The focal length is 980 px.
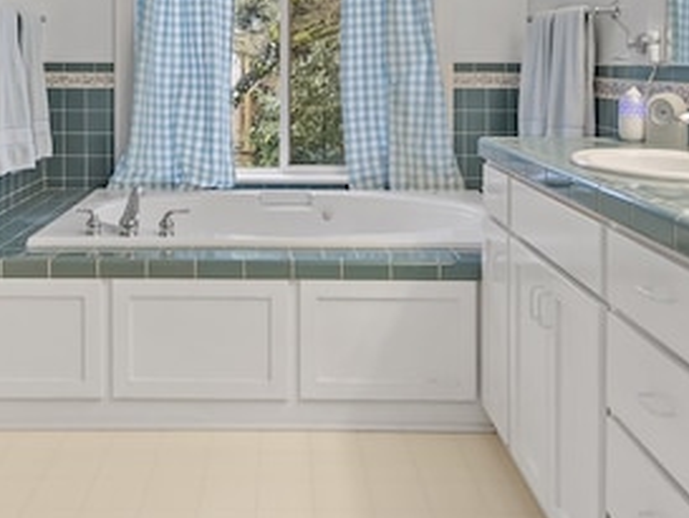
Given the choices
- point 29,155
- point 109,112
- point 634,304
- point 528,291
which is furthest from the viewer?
point 109,112

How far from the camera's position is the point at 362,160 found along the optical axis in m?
4.17

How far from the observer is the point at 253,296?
2955 millimetres

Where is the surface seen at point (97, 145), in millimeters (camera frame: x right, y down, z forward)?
(-1070, -492, 4141)

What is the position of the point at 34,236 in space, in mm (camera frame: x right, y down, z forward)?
(-988, -74, 3066)

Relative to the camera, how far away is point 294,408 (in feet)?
9.95

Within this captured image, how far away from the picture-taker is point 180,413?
301 centimetres

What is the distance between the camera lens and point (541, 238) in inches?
87.4

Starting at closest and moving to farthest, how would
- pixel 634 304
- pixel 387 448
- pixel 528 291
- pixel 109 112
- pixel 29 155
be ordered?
pixel 634 304, pixel 528 291, pixel 387 448, pixel 29 155, pixel 109 112

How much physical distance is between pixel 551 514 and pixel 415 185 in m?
2.15

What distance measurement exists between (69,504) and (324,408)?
85cm

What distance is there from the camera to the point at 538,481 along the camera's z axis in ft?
7.54

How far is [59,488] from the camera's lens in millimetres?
2584

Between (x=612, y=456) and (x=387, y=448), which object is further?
(x=387, y=448)

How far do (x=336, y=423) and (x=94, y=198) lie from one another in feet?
4.83

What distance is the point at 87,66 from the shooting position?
4.08 meters

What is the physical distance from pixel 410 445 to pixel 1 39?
6.14 feet

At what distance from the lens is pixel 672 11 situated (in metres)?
2.82

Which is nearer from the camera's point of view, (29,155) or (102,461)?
(102,461)

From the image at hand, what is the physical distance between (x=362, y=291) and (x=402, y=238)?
24 centimetres

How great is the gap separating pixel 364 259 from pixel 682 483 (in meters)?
1.64

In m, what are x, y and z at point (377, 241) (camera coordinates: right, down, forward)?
(0.10, -0.06, 3.11)

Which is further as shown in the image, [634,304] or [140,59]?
[140,59]
